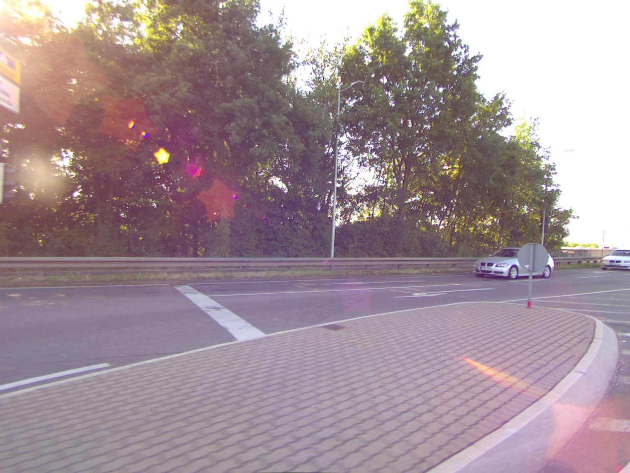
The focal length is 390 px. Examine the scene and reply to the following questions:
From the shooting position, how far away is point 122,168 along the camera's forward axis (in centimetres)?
1499

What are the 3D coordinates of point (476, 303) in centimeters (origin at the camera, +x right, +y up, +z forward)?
(342, -136, 839)

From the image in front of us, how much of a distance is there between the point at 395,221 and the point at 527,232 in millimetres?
20598

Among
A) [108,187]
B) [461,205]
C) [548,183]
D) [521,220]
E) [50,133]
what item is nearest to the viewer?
[50,133]

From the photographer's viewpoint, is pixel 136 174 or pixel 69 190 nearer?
pixel 136 174

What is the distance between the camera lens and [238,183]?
20580 mm

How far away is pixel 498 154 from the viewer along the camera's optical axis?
76.3ft

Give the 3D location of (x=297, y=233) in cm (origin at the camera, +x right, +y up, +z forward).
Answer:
(-90, 14, 1977)

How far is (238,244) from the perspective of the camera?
1824 centimetres

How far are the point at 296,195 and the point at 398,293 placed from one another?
9579 millimetres

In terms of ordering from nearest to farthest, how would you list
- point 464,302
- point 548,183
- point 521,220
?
1. point 464,302
2. point 548,183
3. point 521,220

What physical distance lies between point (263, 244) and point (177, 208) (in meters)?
4.63

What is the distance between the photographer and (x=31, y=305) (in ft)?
24.2

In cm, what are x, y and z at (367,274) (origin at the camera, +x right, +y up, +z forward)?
(219, -156, 1641)

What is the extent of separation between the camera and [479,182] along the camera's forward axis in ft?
71.3

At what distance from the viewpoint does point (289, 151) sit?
16113mm

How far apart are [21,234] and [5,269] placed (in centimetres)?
332

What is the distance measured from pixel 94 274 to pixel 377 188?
19.9 m

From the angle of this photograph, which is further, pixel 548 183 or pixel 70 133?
pixel 548 183

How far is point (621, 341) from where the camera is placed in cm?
622

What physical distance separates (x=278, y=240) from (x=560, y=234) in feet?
99.1

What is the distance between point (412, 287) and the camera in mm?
12114

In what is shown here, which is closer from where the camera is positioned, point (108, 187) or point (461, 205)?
point (108, 187)
